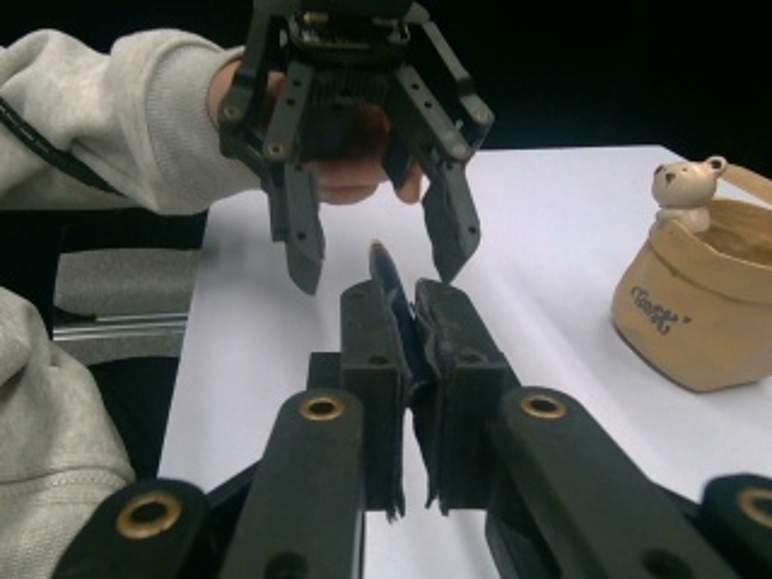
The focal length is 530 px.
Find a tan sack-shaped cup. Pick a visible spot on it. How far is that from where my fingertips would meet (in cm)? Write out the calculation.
Where the fingertips would meet: at (395, 320), depth ≈ 11.2 cm
Tan sack-shaped cup: at (732, 271), depth ≈ 23.2 cm
Forward = object depth - fingertip depth = 23.2 - 11.2 = 12.0 cm
Right of the fingertips ≈ 16.0 cm
Down from the fingertips ≈ -1.5 cm
Distance = √(forward² + right² + down²) = √(12.0² + 16.0² + (-1.5)²) = 20.1 cm
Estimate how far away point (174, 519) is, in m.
0.054
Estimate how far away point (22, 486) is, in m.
0.238
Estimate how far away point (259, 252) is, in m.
0.375
